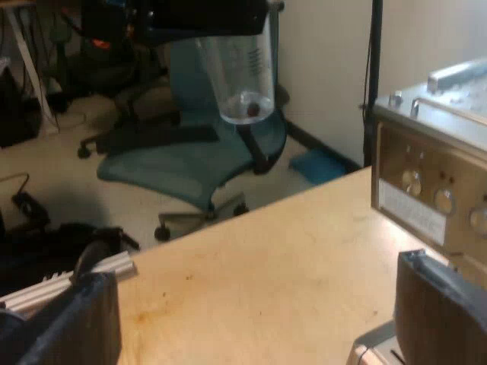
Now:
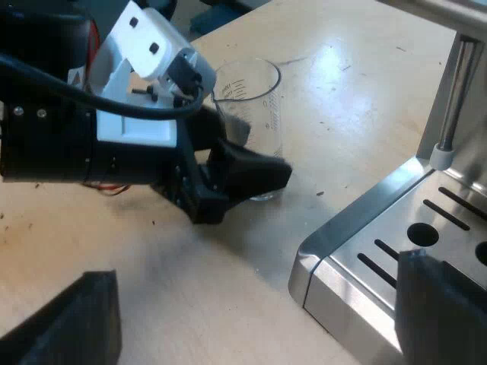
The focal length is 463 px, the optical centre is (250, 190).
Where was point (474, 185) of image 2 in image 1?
hidden
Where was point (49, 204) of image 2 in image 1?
[194, 291]
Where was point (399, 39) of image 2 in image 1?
hidden
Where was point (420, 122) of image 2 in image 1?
hidden
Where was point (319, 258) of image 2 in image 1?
[366, 349]
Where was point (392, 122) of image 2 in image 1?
hidden
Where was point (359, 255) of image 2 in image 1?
[391, 351]
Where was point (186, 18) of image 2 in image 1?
[286, 156]
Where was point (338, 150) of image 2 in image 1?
[391, 286]
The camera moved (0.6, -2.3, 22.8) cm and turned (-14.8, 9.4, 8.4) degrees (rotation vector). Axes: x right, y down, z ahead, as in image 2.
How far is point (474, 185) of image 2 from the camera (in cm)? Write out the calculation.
Match in image 1: hidden, so can't triangulate
Estimated depth ~ 31.4 cm
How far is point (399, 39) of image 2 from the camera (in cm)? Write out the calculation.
Match in image 1: hidden, so can't triangulate
Estimated depth ~ 54.3 cm
